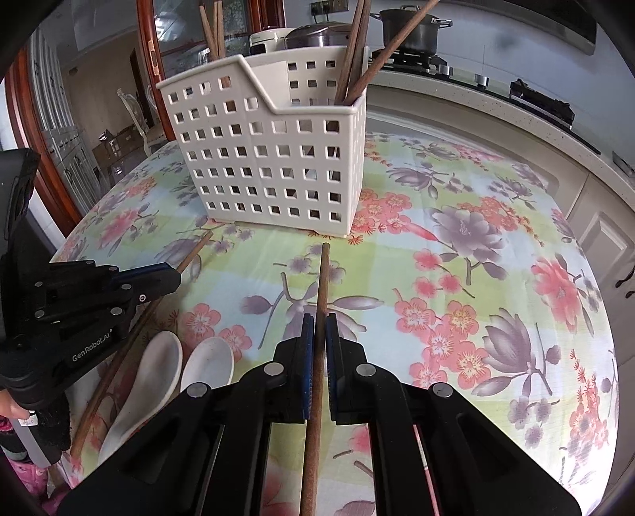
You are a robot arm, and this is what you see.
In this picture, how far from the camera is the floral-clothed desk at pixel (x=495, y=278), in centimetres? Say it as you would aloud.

sixteen centimetres

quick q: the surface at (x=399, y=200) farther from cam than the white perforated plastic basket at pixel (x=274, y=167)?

yes

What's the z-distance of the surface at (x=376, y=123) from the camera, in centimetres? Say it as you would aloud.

fifty-nine centimetres

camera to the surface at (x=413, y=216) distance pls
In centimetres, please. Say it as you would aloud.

twenty-two centimetres

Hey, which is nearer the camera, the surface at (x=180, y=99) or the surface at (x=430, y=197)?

the surface at (x=180, y=99)

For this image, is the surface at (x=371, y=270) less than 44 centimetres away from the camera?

yes

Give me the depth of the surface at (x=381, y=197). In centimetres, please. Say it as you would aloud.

twenty-four centimetres

